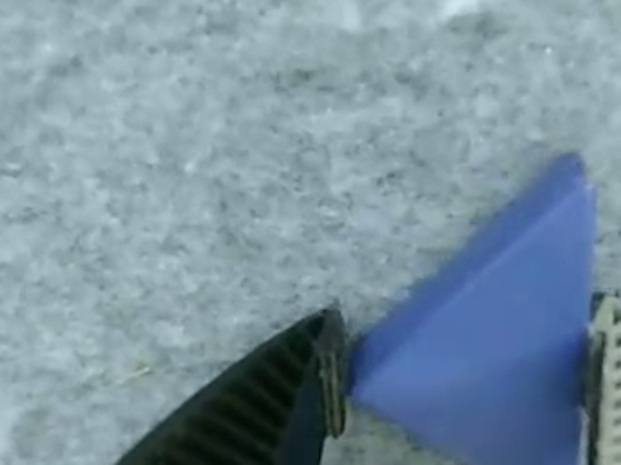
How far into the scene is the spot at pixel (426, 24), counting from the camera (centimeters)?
Approximately 9.5 cm
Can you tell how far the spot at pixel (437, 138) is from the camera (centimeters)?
Approximately 10.3 cm
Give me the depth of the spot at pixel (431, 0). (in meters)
Approximately 0.094 m
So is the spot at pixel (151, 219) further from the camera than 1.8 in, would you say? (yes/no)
Yes
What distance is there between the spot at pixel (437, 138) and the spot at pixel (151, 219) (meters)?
Approximately 0.041 m
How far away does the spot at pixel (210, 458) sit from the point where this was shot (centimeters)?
Approximately 9.7 cm
